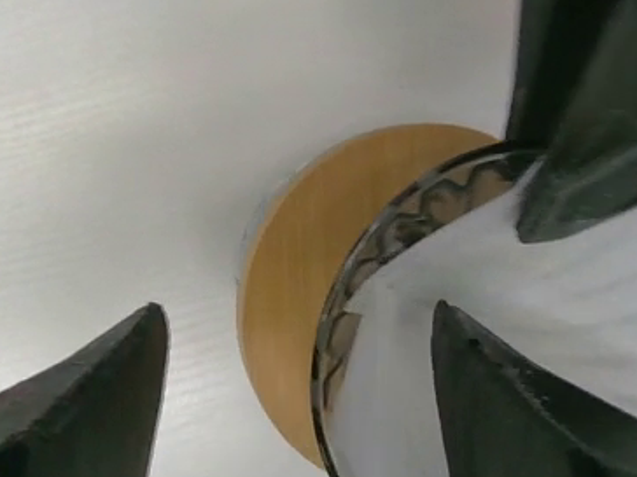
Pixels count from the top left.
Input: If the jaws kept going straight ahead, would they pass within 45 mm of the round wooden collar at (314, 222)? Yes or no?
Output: Yes.
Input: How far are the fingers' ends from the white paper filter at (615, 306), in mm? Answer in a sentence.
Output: Distance is 79 mm.
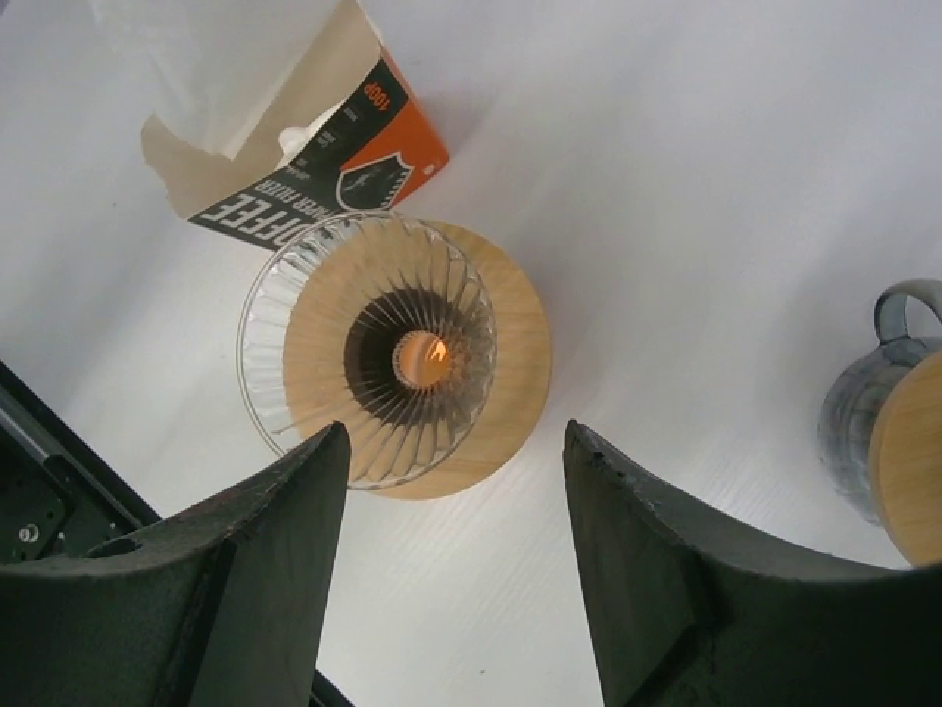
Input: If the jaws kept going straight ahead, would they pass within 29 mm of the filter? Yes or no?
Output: No.
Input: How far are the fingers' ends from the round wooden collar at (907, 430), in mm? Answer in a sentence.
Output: Distance is 200 mm.
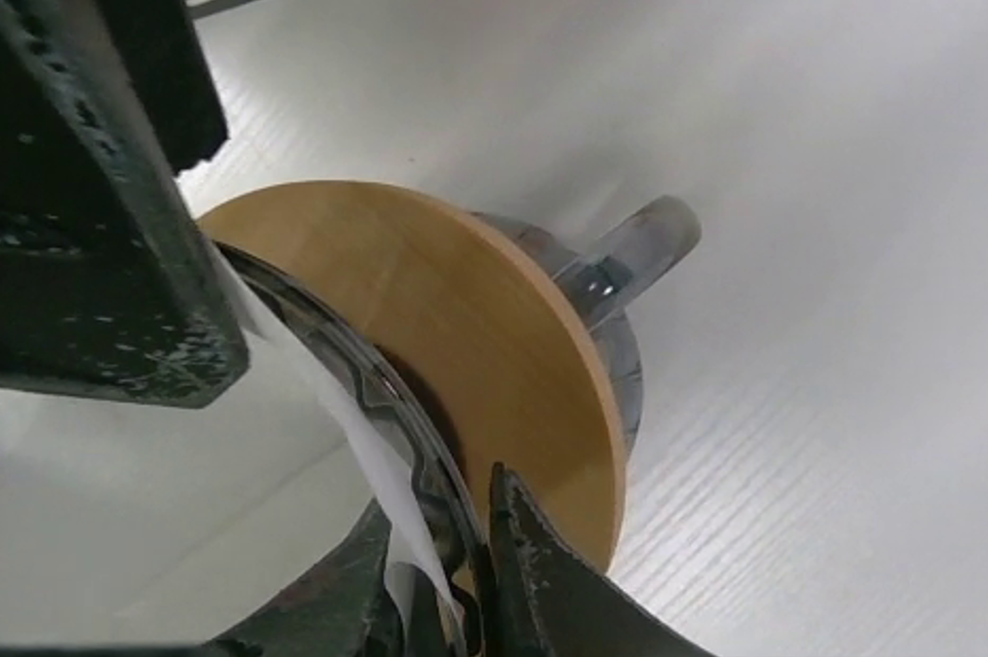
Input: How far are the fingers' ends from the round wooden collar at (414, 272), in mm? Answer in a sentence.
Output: Distance is 43 mm.
